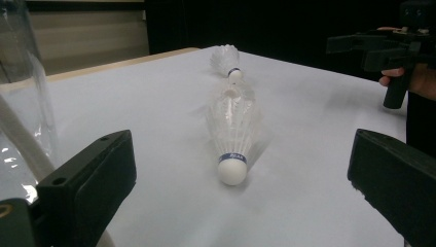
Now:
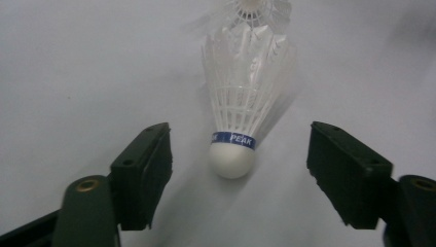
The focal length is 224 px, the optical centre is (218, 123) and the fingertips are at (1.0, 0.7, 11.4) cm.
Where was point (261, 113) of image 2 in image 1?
[246, 142]
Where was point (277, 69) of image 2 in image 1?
[250, 117]
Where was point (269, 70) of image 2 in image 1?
[246, 118]
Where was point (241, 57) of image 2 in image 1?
[229, 113]
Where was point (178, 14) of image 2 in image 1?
[185, 107]
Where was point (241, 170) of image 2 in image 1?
[239, 175]
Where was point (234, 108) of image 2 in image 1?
[230, 140]
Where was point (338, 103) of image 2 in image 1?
[299, 143]
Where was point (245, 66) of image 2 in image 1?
[232, 117]
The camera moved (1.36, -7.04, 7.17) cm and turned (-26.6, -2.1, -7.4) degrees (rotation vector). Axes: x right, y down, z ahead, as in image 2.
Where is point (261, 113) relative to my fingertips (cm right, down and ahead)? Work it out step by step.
In image 1: (246, 142)
Lens distortion: small
With the camera's turn undone = (246, 142) rotated by (26.6, 2.1, 7.4) degrees = (261, 38)
Parallax in y = 38 - 113 = -75 px
Pixels from centre = 38 - 123 = -85 px
Depth = (focal length · move down - pixels from centre · move ahead) / parallax = (224 · (-7.04) - (-85) · 7.17) / (-75) = (-1576.96 - (-609.45)) / (-75) = -967.51 / (-75) = 12.9 cm
Right of the camera = (x - centre x) · depth / focal length = (261 - 218) · 12.9 / 224 = 2.5 cm
Down from the camera = (y - centre y) · depth / focal length = (113 - 123) · 12.9 / 224 = -0.6 cm
From the fingertips = (right, down, depth) - fingertips = (2.5, -0.6, 12.9) - (1.0, 0.7, 11.4) = (1.5, -1.3, 1.5) cm
Is that point where the fingertips would close? no
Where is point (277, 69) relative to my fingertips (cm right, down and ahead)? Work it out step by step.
In image 1: (250, 117)
Lens distortion: small
With the camera's turn undone = (250, 117) rotated by (26.6, 2.1, 7.4) degrees = (271, 9)
Parallax in y = 9 - 69 = -60 px
Pixels from centre = 9 - 123 = -114 px
Depth = (focal length · move down - pixels from centre · move ahead) / parallax = (224 · (-7.04) - (-114) · 7.17) / (-60) = (-1576.96 - (-817.38)) / (-60) = -759.58 / (-60) = 12.7 cm
Right of the camera = (x - centre x) · depth / focal length = (277 - 218) · 12.7 / 224 = 3.3 cm
Down from the camera = (y - centre y) · depth / focal length = (69 - 123) · 12.7 / 224 = -3.1 cm
From the fingertips = (right, down, depth) - fingertips = (3.3, -3.1, 12.7) - (1.0, 0.7, 11.4) = (2.3, -3.8, 1.3) cm
Is that point where the fingertips would close? no
